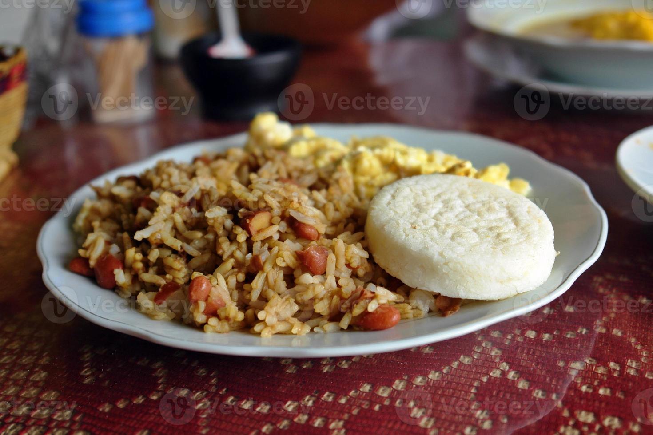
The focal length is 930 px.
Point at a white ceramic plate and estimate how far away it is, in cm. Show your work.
Location: (476, 315)
Edges: (53, 292), (605, 226)
Size in pixels = √((605 − 53)² + (292 − 226)²) = 556 px
Actual size ≈ 23.9 cm
Depth = focal length × actual size ÷ size in pixels = 930 × 23.9 ÷ 556 = 40.0 cm
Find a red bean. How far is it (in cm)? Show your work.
Location: (379, 318)
Edges: (356, 325), (400, 314)
Size in pixels = √((400 − 356)² + (325 − 314)²) = 45 px
Actual size ≈ 1.8 cm
Depth = focal length × actual size ÷ size in pixels = 930 × 1.8 ÷ 45 = 37.2 cm
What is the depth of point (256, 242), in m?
0.402
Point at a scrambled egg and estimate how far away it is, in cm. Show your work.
Location: (371, 156)
Edges: (249, 134), (529, 185)
Size in pixels = √((529 − 249)² + (185 − 134)²) = 285 px
Actual size ≈ 14.4 cm
Depth = focal length × actual size ÷ size in pixels = 930 × 14.4 ÷ 285 = 47.0 cm
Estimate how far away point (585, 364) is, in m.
0.377
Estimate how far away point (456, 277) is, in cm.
37.6
